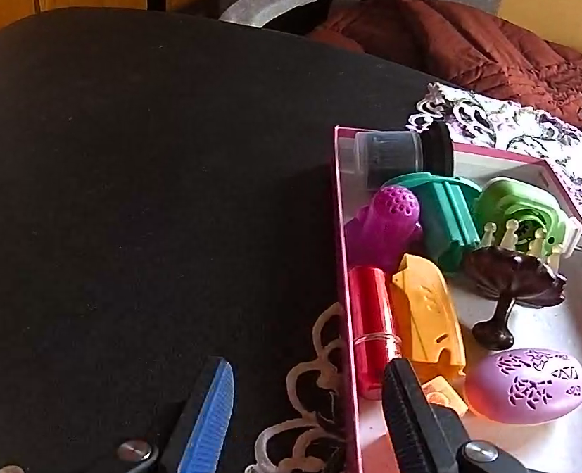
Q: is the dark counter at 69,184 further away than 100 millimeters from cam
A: yes
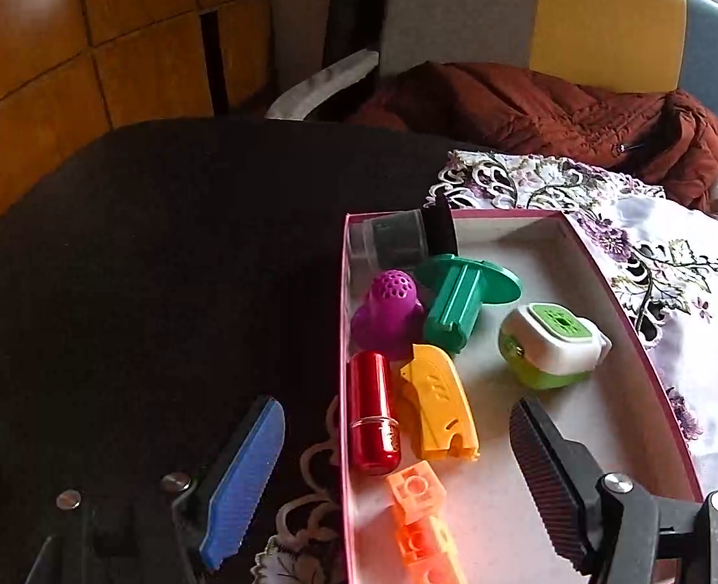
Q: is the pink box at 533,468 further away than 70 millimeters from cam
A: yes
